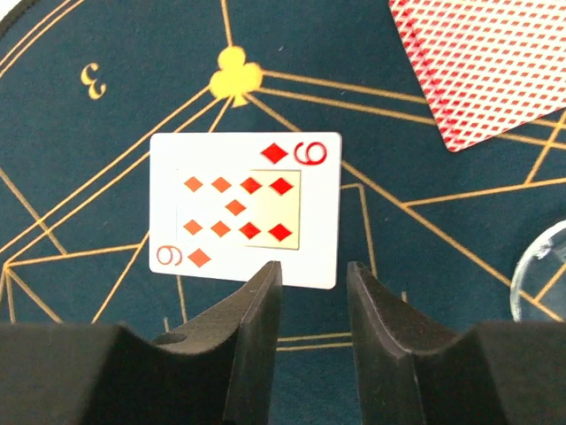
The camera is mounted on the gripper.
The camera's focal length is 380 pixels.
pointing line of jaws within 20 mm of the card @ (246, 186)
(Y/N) N
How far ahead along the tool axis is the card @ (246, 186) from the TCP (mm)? 32 mm
